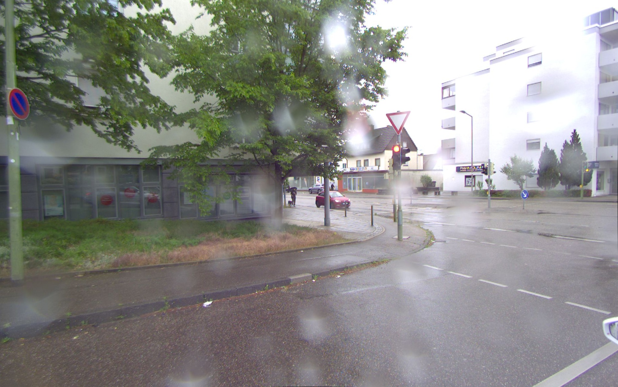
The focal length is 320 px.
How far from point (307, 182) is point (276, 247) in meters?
57.5

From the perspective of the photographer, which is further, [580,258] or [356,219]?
[356,219]

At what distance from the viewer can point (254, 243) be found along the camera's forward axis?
24.3 feet

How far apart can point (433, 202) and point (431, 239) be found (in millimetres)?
15503

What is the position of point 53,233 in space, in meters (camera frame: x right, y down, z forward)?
(-5.66, 0.79, 6.95)

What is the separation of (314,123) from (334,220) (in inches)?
320

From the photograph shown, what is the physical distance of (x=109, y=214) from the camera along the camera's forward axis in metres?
10.4

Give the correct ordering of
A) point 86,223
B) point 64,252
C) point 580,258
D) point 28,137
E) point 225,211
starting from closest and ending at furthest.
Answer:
point 64,252 → point 580,258 → point 86,223 → point 28,137 → point 225,211

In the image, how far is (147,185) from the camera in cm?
1118

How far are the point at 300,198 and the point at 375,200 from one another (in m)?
10.1

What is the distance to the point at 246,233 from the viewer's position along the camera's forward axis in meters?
8.82

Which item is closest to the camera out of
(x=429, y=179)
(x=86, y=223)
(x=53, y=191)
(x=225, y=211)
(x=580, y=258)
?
(x=580, y=258)

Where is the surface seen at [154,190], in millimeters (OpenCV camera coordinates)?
(-5604, -196, 11347)

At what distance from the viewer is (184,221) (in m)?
10.1

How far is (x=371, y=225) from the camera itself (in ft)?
46.0

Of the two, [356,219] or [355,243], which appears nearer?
[355,243]

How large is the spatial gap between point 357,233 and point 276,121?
5290 mm

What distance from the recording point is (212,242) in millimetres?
7470

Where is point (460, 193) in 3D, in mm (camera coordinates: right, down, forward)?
(15950, -245, 34012)

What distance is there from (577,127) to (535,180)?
5992 millimetres

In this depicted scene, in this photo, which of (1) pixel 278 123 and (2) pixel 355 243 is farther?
(2) pixel 355 243

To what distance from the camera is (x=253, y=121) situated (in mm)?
7416

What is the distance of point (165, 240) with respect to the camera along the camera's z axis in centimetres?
679
